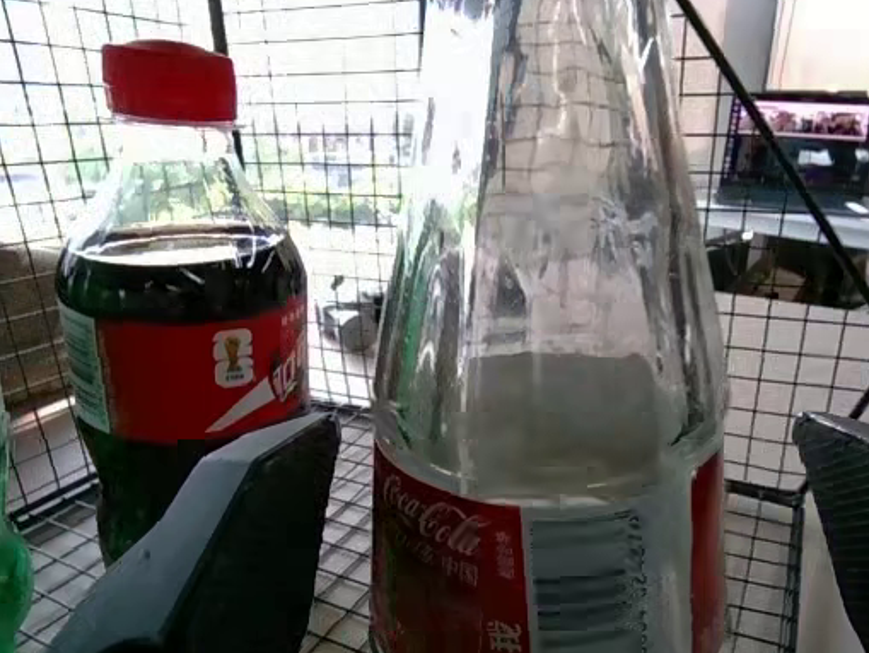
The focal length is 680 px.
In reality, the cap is 18 mm wide.
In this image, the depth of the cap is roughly 153 mm.
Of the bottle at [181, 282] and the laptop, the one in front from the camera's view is the bottle.
